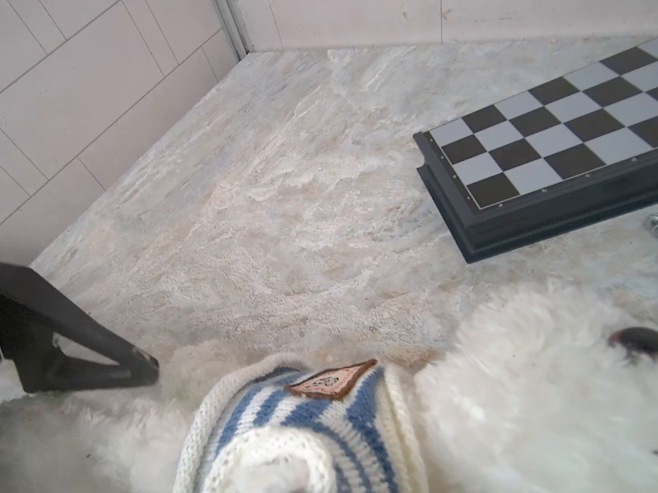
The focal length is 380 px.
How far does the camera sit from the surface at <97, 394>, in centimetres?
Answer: 16.3 centimetres
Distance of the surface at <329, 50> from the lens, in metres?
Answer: 0.662 metres
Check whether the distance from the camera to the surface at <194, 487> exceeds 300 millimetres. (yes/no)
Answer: no
